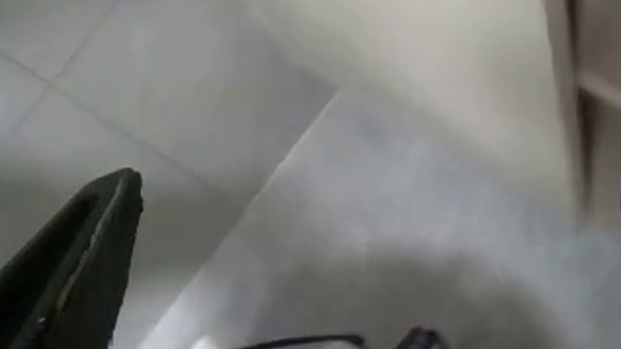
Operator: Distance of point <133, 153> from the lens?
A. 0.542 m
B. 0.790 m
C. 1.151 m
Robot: B
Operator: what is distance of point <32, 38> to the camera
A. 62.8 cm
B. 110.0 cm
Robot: A
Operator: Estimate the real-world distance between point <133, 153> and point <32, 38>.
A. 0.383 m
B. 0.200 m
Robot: B
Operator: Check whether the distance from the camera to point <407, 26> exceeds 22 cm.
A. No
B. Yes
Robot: B
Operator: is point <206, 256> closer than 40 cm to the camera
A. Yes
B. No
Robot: B
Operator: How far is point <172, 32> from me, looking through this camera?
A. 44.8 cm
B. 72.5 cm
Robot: B
